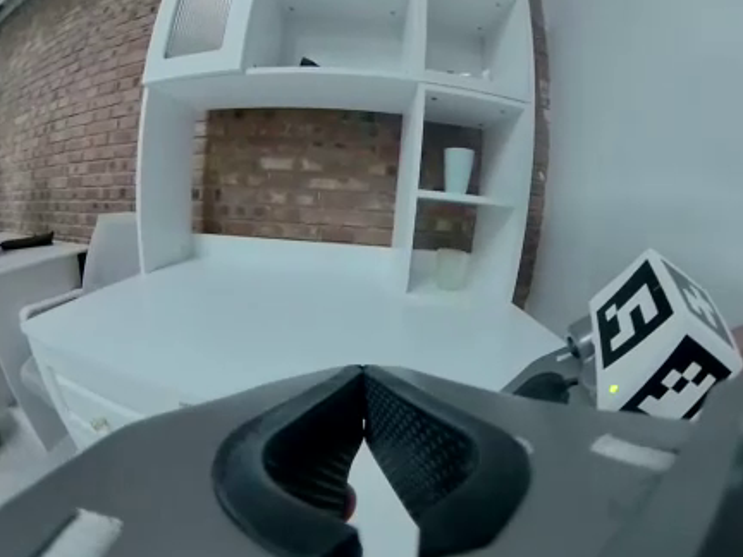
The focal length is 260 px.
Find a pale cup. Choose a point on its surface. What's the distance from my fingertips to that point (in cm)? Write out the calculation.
Where the fingertips would meet: pixel (387, 364), depth ≈ 11.0 cm
Pale cup: pixel (458, 169), depth ≈ 65.8 cm
Forward = object depth − fingertip depth = 65.8 − 11.0 = 54.8 cm
Right of the fingertips ≈ 22.6 cm
Down from the fingertips ≈ -25.4 cm
Straight-line distance = √(forward² + right² + down²) = √(54.8² + 22.6² + (-25.4)²) = 64.5 cm
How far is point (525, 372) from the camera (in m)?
0.200
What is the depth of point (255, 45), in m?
0.544
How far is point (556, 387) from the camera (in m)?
0.166
